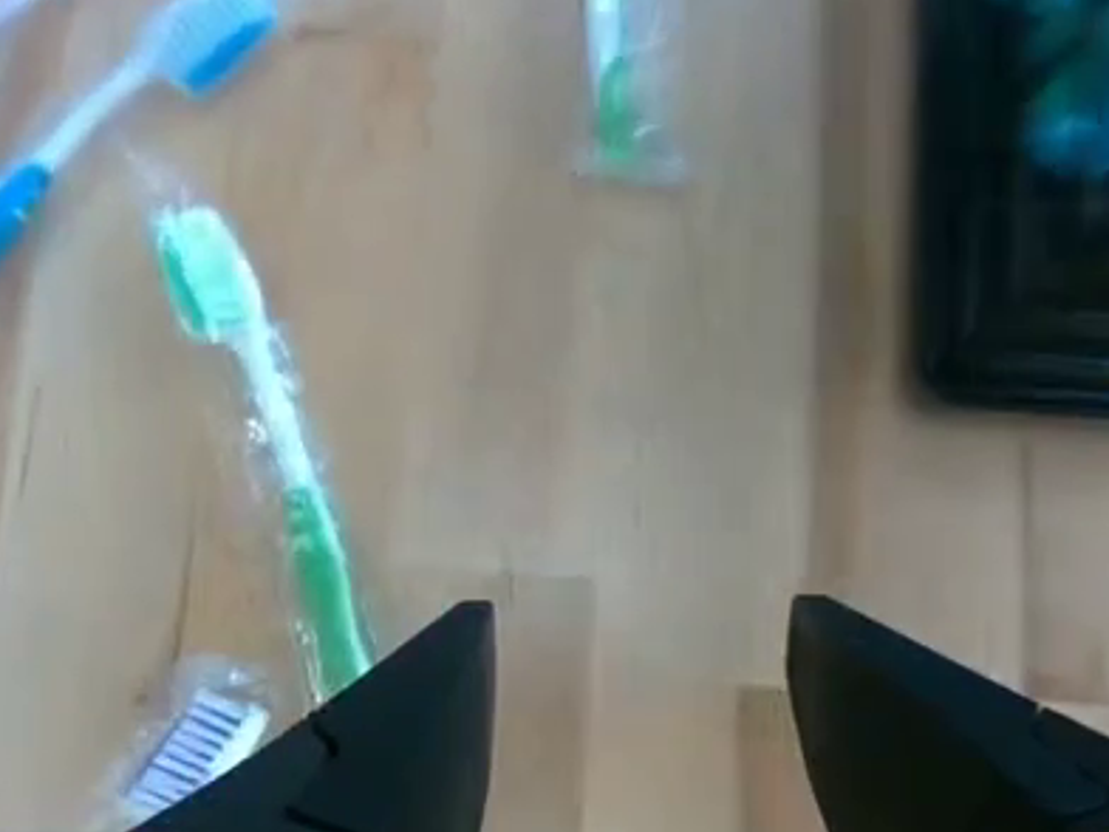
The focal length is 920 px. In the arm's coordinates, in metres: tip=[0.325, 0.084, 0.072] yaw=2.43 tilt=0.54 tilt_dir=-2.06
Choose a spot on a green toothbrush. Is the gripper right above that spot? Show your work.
Green toothbrush: at (210, 273)
Where the gripper would land: (674, 647)
Error right in the picture ≈ -0.102 m
Error up in the picture ≈ 0.081 m
Picture right, in the arm's axes = (cos(yaw), sin(yaw)) = (cos(2.43), sin(2.43)) = (-0.757, 0.653)
Picture up, in the arm's axes = (-sin(yaw), cos(yaw)) = (-0.653, -0.757)
Move = error right × picture right + error up × picture up = -0.102 × (-0.757, 0.653) + 0.081 × (-0.653, -0.757) = (0.024, -0.128) m
Goal = tip + move = (0.325, 0.084) + (0.024, -0.128) = (0.349, -0.044) m
Length of the move = √(0.024² + (-0.128)²) = 0.130 m
Lined up (within 0.02 m)? 0.130 ≥ 0.02, so no
